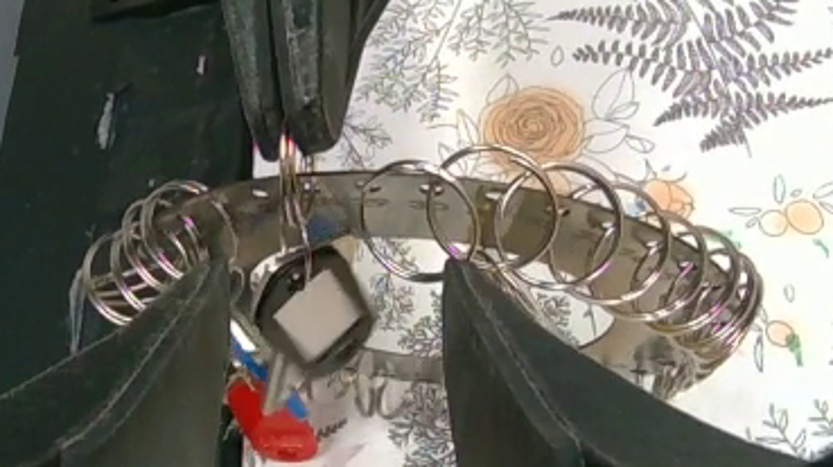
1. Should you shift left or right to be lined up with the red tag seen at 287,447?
Left.
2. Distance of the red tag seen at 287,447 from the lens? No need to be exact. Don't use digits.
Eleven inches.
